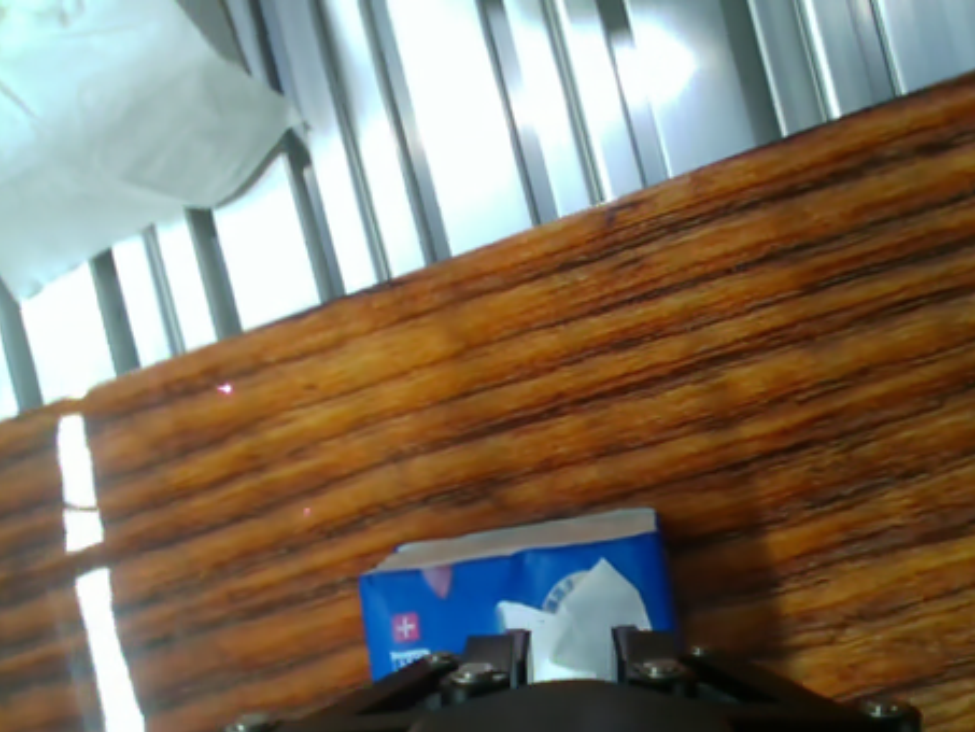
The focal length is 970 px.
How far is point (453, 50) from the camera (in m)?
0.338
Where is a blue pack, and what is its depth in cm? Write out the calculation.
Pixel: (446, 584)
Endpoints: (364, 616), (666, 568)
Apparent size = √((666 - 364)² + (616 - 568)²) = 306 px
Physical size ≈ 9.2 cm
Distance = focal length × physical size / apparent size = 970 × 9.2 / 306 = 29.2 cm
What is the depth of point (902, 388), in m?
0.319
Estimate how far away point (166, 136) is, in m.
0.311
